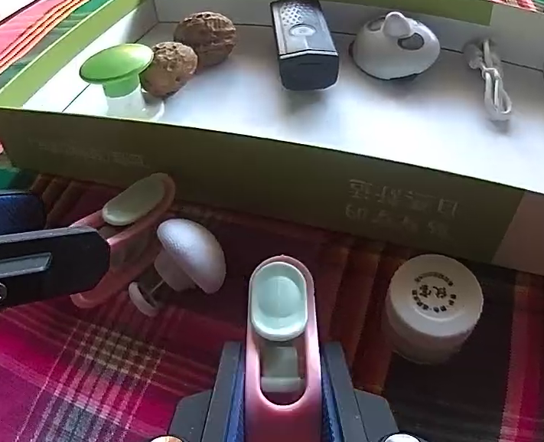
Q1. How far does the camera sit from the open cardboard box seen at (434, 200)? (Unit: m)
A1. 0.132

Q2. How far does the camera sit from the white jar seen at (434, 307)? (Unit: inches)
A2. 4.6

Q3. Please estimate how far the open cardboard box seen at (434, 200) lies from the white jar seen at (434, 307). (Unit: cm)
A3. 3.2

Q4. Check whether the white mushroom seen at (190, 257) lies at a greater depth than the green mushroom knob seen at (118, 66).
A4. no

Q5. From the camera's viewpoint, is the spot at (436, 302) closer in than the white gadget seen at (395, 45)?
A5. yes

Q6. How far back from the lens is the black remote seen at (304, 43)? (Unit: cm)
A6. 20.2

